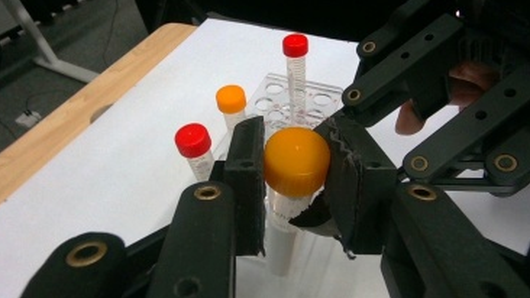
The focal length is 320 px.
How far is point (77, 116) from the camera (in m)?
0.436
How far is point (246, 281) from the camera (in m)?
0.254
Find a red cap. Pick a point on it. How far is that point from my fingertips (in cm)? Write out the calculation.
Where the fingertips would meet: pixel (293, 154), depth: about 11.4 cm
Red cap: pixel (193, 139), depth: about 19.0 cm
Forward = object depth - fingertip depth = 19.0 - 11.4 = 7.6 cm
Right of the fingertips: about -5.4 cm
Down from the fingertips: about -0.4 cm
Distance = sqrt(forward^2 + right^2 + down^2) = sqrt(7.6^2 + (-5.4)^2 + (-0.4)^2) = 9.3 cm
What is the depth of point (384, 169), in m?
0.068
